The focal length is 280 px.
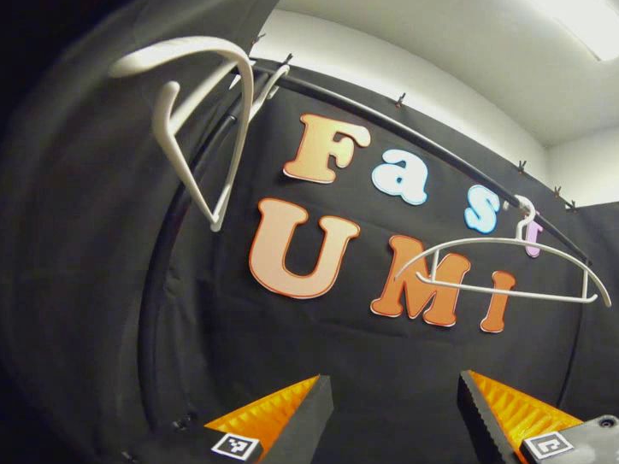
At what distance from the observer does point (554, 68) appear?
1128 mm

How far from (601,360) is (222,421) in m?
1.496

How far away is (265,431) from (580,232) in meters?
1.722

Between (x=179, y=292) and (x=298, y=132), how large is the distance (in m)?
0.765

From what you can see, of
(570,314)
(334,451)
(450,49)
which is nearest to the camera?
(334,451)

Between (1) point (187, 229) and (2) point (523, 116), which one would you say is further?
(2) point (523, 116)

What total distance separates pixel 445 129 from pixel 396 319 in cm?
99.4

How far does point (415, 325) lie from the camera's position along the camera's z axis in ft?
2.666

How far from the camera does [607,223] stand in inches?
31.39

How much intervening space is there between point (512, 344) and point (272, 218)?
1091mm

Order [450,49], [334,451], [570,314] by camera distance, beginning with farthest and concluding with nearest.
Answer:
1. [450,49]
2. [570,314]
3. [334,451]

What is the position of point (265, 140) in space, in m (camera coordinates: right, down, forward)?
(-0.185, -0.385, 0.979)

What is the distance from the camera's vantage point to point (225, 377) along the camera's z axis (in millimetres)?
752

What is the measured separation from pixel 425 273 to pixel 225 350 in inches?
29.03

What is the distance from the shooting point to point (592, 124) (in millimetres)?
1336

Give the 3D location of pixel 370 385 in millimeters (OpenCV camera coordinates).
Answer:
(164, 571, 750)

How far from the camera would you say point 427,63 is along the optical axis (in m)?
1.672

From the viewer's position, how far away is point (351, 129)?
1031 millimetres

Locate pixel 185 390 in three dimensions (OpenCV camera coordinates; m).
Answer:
(-0.482, 0.567, 0.719)

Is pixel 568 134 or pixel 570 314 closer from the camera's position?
pixel 570 314

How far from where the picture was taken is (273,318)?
805mm

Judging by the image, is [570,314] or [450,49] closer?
[570,314]

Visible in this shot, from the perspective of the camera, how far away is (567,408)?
573mm
